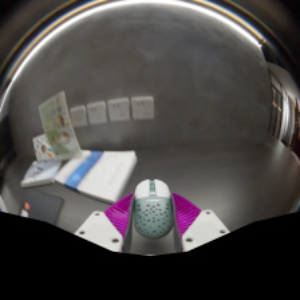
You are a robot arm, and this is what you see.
How much farther the surface at (x=105, y=98) is than the blue-edged book at (x=70, y=172) from the camera: 0.059 metres.
The grey table at (x=201, y=168) and the blue-edged book at (x=70, y=172) sit about 0.512 metres from each other.
In this image, the depth of the grey table at (x=201, y=168) is roughly 0.418 metres.
The surface at (x=150, y=247) appears at a camera distance of 0.185 metres.
